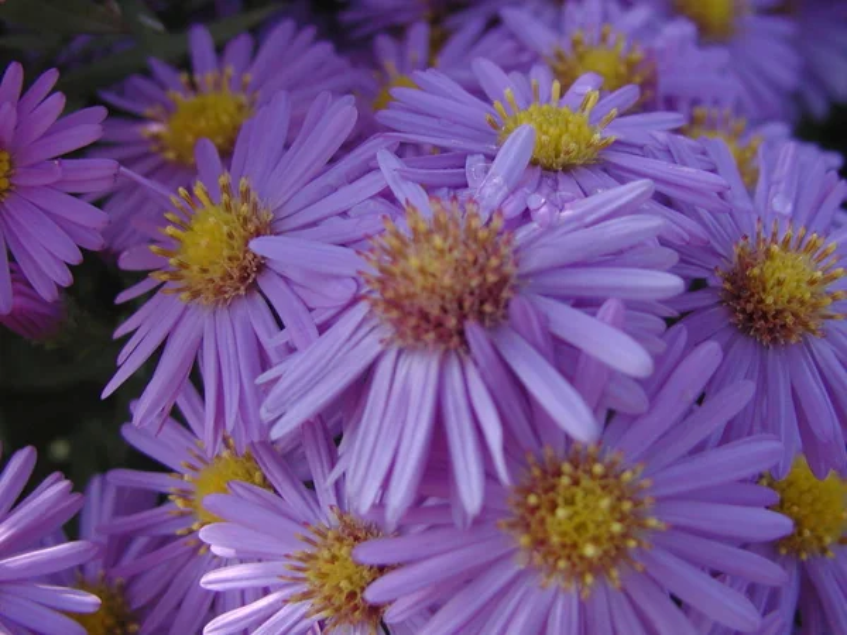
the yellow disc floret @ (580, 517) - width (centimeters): 1.0
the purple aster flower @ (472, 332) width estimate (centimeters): 2.8
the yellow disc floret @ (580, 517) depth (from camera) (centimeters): 9.0
